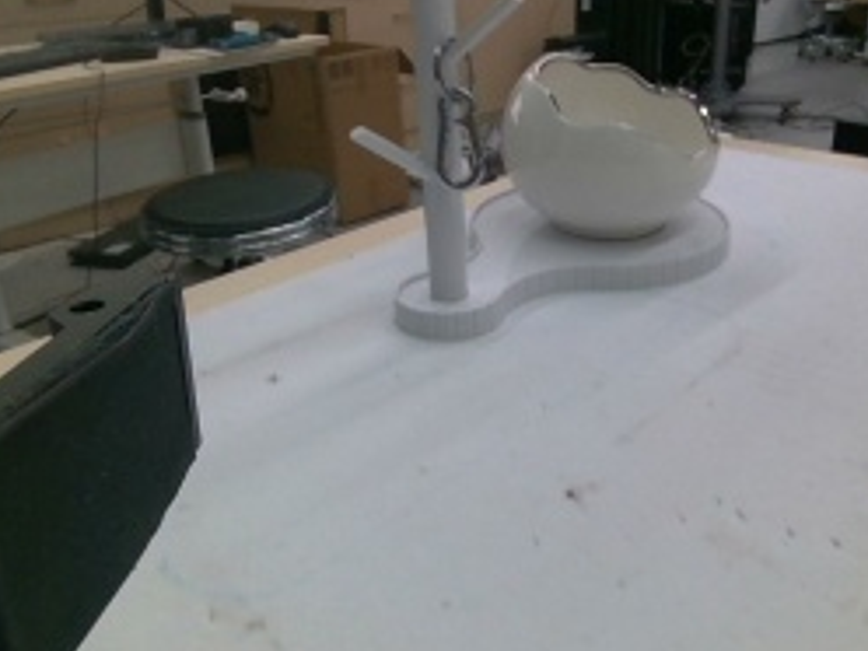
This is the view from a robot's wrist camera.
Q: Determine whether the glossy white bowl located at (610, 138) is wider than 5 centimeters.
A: Yes.
